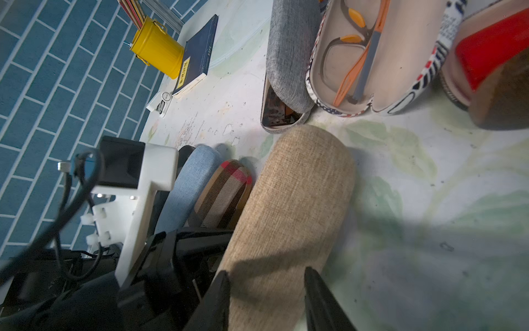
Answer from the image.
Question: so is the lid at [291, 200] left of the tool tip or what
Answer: No.

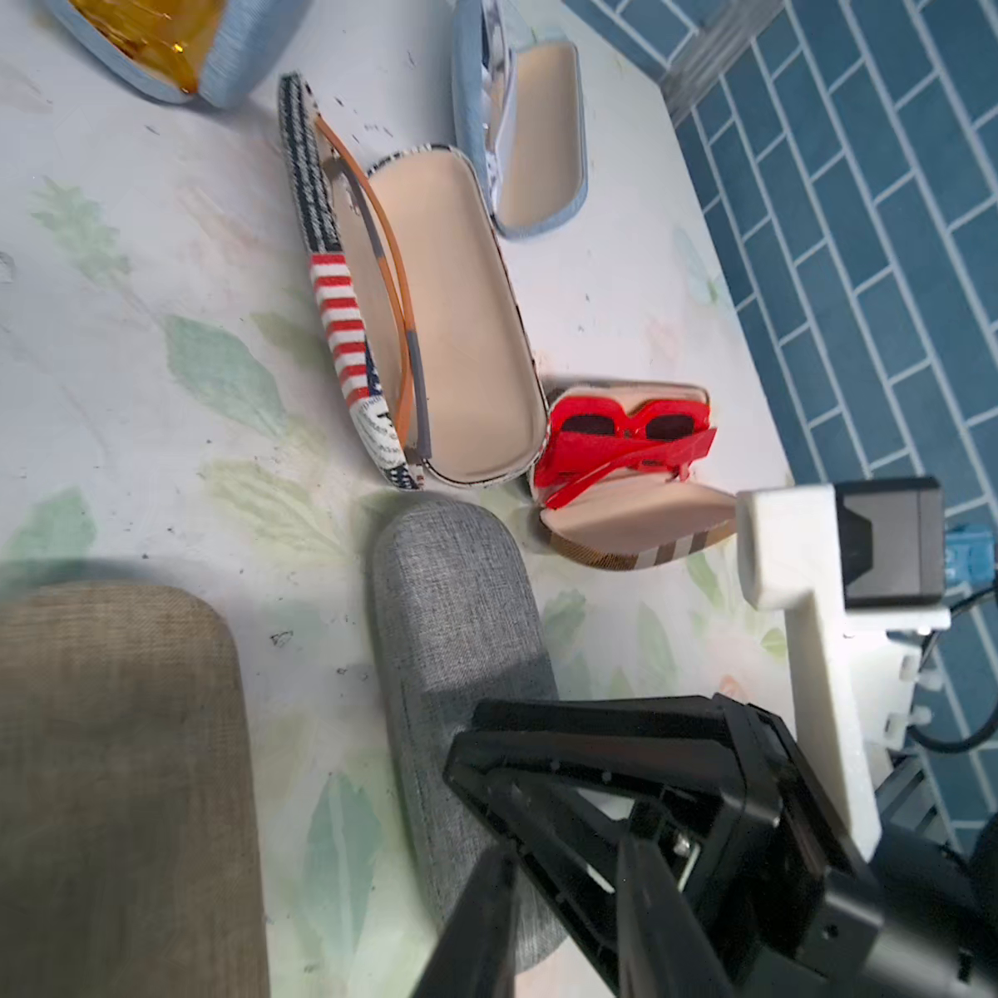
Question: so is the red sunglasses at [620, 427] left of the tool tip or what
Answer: No.

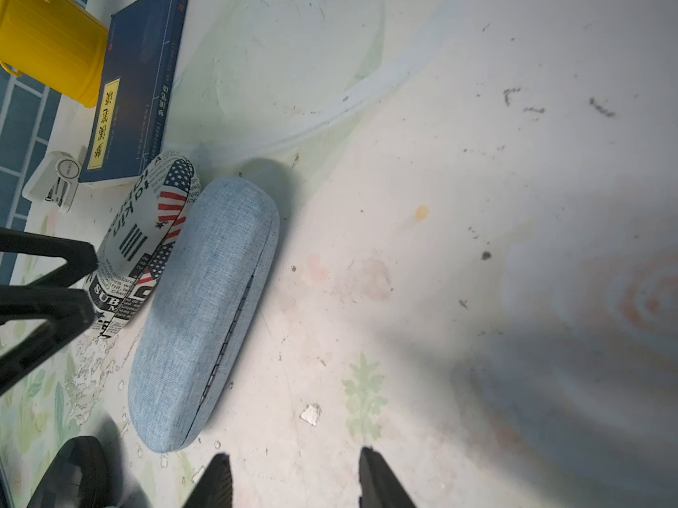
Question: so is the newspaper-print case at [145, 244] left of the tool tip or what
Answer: Yes.

